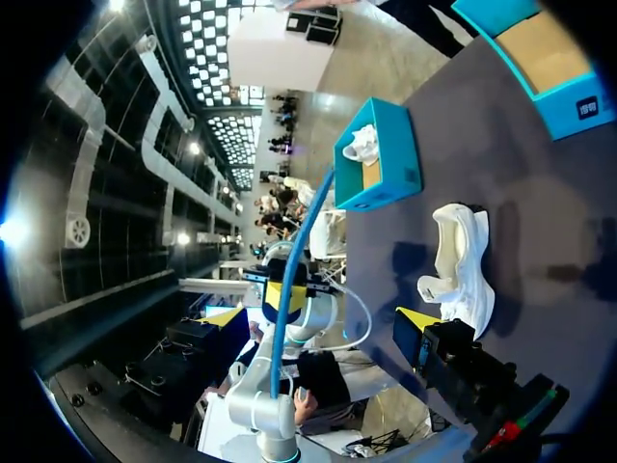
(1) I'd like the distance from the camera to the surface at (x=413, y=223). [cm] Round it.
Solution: 57 centimetres
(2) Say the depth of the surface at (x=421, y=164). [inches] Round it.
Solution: 20 inches
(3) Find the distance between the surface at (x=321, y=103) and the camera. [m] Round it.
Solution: 4.46 metres
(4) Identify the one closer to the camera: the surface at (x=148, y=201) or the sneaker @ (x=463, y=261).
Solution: the sneaker @ (x=463, y=261)
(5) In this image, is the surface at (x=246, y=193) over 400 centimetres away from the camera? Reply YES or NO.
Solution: YES
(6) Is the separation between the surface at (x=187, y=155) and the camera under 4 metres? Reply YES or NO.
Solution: NO
